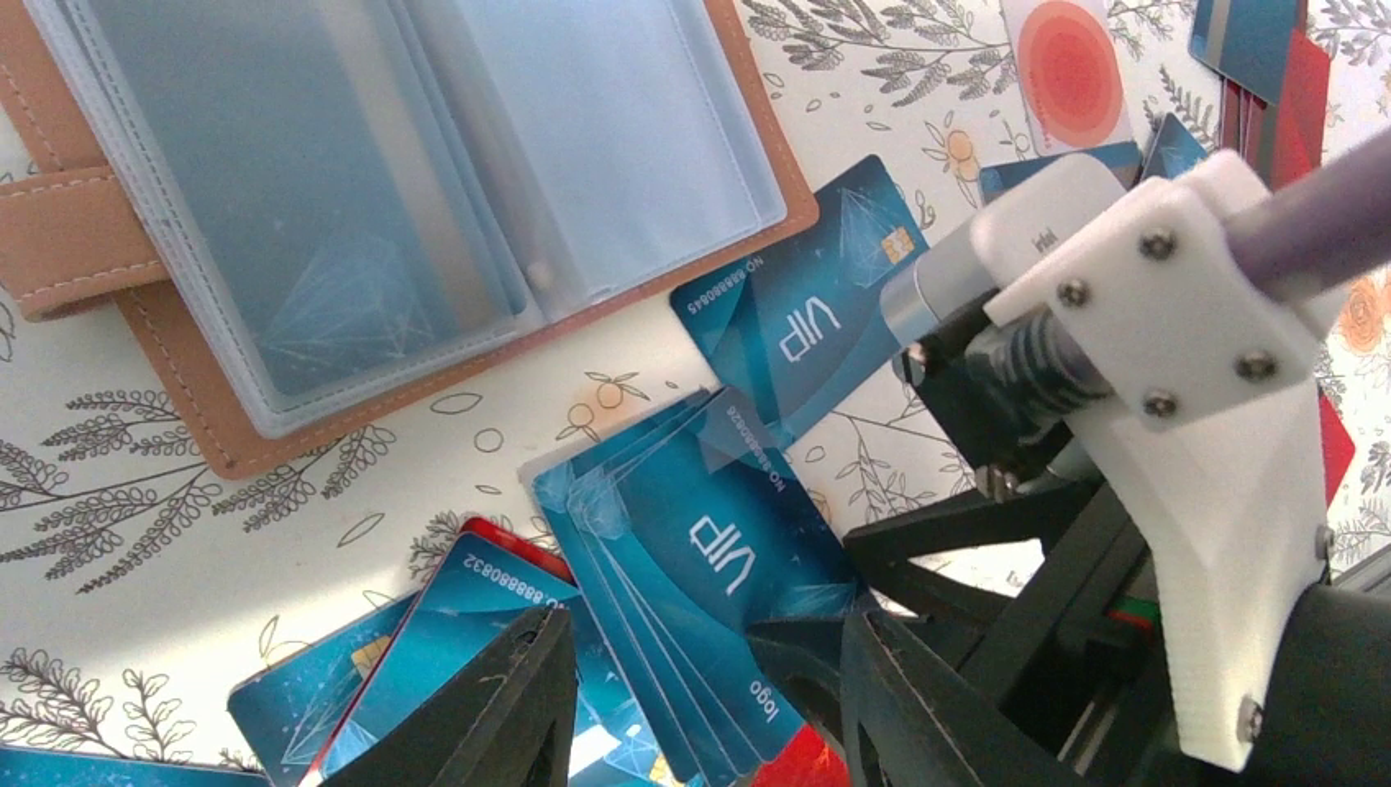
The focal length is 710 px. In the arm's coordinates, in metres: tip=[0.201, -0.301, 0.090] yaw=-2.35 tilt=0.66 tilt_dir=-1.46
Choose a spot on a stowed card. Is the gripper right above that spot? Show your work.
Stowed card: at (1060, 36)
Spot straight below the gripper: (559, 556)
Offset right in the picture ~ 0.181 m
Offset up in the picture ~ 0.171 m
Picture right, in the arm's axes = (cos(yaw), sin(yaw)) = (cos(-2.35), sin(-2.35)) = (-0.703, -0.711)
Picture up, in the arm's axes = (-sin(yaw), cos(yaw)) = (0.711, -0.703)
Move = offset right * picture right + offset up * picture up = 0.181 * (-0.703, -0.711) + 0.171 * (0.711, -0.703) = (-0.006, -0.249) m
Target = tip + move = (0.201, -0.301) + (-0.006, -0.249) = (0.195, -0.550) m
Distance to move = sqrt((-0.006)**2 + (-0.249)**2) = 0.249 m
Lined up (within 0.02 m)? 0.249 >= 0.02, so no
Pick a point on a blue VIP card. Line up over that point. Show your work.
Blue VIP card: at (779, 315)
Spot straight below the gripper: (559, 556)
Offset right in the picture ~ 0.063 m
Offset up in the picture ~ 0.062 m
Picture right, in the arm's axes = (cos(yaw), sin(yaw)) = (cos(-2.35), sin(-2.35)) = (-0.703, -0.711)
Picture up, in the arm's axes = (-sin(yaw), cos(yaw)) = (0.711, -0.703)
Move = offset right * picture right + offset up * picture up = 0.063 * (-0.703, -0.711) + 0.062 * (0.711, -0.703) = (0.000, -0.088) m
Target = tip + move = (0.201, -0.301) + (0.000, -0.088) = (0.201, -0.389) m
Distance to move = sqrt(0.000**2 + (-0.088)**2) = 0.088 m
Lined up before the move (within 0.02 m)? 0.088 >= 0.02, so no
